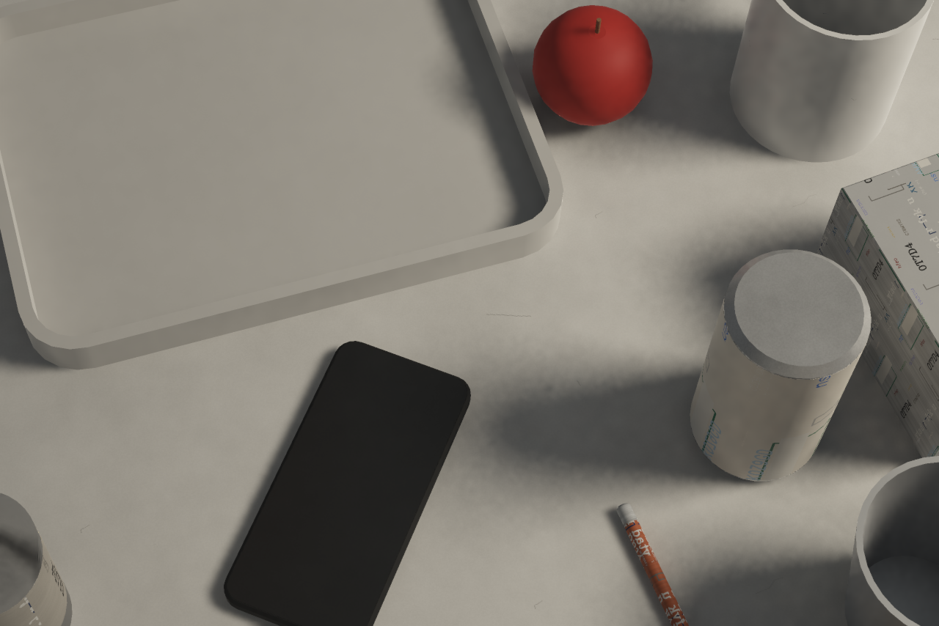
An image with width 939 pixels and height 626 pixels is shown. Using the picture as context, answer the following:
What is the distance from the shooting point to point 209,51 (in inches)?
39.48

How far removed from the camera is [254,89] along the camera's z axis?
991 mm

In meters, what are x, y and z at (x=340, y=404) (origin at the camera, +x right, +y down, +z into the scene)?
(-0.065, 0.046, 0.894)

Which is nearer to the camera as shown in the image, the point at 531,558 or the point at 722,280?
the point at 531,558

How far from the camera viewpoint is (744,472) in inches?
34.57

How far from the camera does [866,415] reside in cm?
90.8

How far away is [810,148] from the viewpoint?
38.19 inches

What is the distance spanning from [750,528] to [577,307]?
14.7cm

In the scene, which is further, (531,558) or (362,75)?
(362,75)

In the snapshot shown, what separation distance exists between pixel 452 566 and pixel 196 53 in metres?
0.335

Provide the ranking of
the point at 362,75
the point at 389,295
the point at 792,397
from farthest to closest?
the point at 362,75 → the point at 389,295 → the point at 792,397

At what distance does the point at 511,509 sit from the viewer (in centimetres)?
87.8

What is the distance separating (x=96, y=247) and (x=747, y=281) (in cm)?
35.0

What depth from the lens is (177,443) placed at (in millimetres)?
891

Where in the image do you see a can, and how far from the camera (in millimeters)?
[778,363], 784 millimeters

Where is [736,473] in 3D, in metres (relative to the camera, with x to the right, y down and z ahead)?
(0.132, 0.079, 0.882)

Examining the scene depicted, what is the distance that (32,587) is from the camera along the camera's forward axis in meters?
0.774

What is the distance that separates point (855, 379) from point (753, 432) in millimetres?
104
